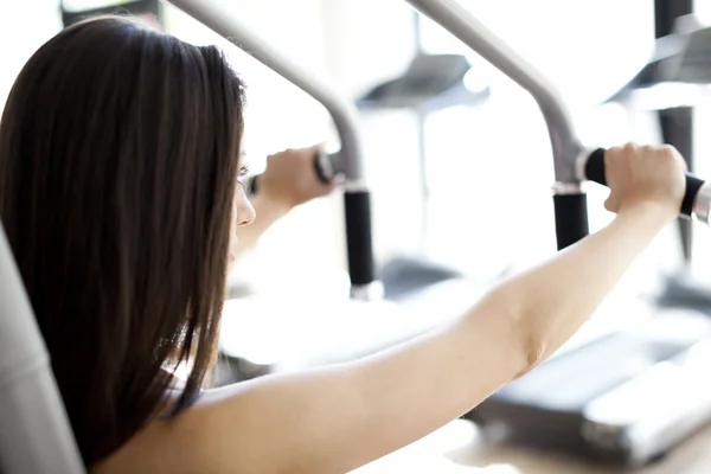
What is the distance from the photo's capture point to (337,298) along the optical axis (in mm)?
2260

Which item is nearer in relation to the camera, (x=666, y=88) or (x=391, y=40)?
(x=666, y=88)

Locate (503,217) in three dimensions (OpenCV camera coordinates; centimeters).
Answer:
(46, -6, 258)

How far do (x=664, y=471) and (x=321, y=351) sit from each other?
0.72 m

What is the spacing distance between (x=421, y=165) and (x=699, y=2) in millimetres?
1048

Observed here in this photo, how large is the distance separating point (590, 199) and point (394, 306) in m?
0.58

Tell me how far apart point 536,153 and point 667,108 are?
0.68 metres

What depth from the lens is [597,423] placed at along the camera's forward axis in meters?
1.35

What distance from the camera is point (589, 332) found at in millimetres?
1823

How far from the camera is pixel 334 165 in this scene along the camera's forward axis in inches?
50.4

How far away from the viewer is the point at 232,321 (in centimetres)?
203

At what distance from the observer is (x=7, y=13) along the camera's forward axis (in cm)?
254

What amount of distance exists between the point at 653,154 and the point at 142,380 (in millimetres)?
591

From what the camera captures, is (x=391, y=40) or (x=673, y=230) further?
(x=391, y=40)

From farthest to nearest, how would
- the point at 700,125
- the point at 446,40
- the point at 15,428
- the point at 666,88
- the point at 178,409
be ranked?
1. the point at 446,40
2. the point at 700,125
3. the point at 666,88
4. the point at 178,409
5. the point at 15,428

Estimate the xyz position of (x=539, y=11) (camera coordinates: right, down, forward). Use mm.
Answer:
(521, -638, 2314)

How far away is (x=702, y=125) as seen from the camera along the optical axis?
6.42 feet

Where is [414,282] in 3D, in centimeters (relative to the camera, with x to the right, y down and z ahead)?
(18, 14, 246)

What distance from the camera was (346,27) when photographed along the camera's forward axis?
9.51 ft

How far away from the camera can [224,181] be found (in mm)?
723

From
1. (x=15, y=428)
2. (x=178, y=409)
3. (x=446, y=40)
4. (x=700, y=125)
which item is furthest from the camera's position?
(x=446, y=40)

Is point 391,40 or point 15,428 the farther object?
point 391,40

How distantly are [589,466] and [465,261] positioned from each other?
4.20 feet
